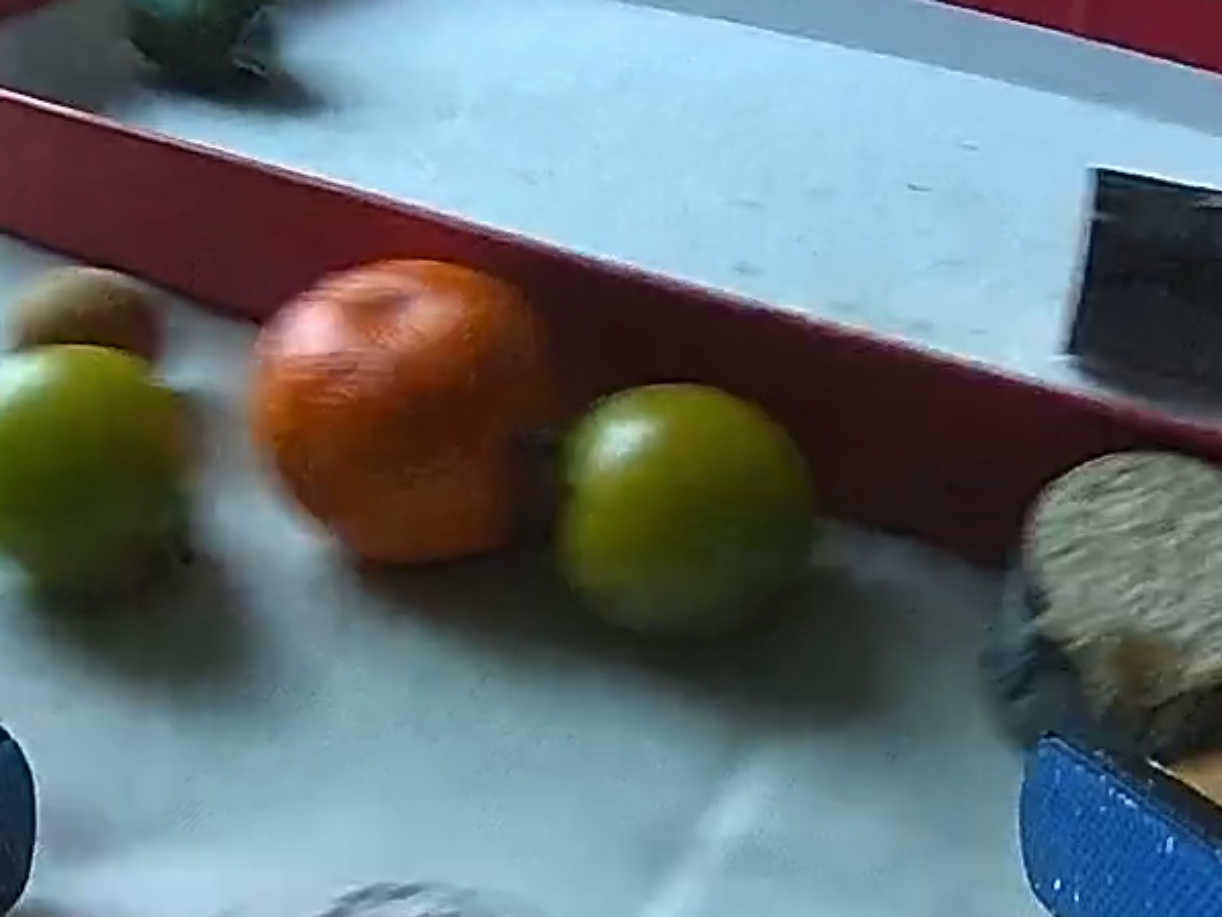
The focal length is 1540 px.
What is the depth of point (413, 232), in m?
0.234
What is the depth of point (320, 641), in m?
0.203
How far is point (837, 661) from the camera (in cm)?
20.1
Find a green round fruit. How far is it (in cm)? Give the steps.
Location: (685, 530)
Endpoints: (562, 510), (815, 510)
Span in the image = 815 − 562 = 253 px
Real span ≈ 3.3 cm
Depth = focal length × real span ÷ span in the image = 1540 × 3.3 ÷ 253 = 20.1 cm
